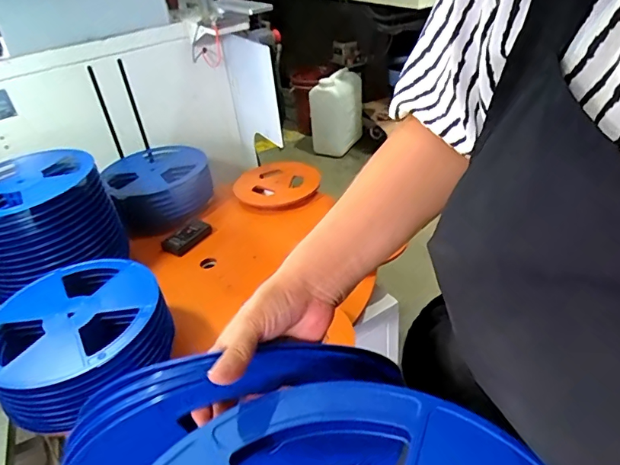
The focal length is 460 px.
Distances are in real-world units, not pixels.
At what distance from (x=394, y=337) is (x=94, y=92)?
4.096ft

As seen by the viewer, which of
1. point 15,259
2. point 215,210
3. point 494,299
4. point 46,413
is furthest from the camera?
point 215,210

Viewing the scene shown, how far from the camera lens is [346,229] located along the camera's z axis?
0.381 metres

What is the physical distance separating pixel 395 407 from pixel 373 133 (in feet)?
8.261

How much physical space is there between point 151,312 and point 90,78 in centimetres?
97.4

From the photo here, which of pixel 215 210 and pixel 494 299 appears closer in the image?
pixel 494 299

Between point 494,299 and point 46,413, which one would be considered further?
point 46,413

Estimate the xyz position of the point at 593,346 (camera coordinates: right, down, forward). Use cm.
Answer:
(12.4, 5.0, 20.1)

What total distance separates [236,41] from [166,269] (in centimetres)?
68.1

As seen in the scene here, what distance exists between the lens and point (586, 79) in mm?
201

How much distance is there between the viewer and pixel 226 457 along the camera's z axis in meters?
0.308

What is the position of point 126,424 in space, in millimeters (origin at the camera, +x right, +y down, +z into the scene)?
(-140, 147, 352)

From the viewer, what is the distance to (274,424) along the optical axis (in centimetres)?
32.4

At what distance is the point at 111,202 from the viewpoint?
4.071 feet

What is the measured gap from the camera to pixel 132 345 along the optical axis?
815 millimetres

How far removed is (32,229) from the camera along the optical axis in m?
0.999

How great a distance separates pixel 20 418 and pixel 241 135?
3.634ft

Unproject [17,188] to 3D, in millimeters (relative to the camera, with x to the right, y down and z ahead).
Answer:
(-660, -99, 1041)

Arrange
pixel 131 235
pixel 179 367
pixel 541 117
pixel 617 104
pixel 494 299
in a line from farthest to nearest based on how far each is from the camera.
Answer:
pixel 131 235 > pixel 179 367 > pixel 494 299 > pixel 541 117 > pixel 617 104

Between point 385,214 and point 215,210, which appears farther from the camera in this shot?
point 215,210

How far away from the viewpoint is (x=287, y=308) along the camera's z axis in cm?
35.8

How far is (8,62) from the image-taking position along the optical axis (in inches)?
52.69

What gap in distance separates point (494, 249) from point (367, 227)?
0.148m
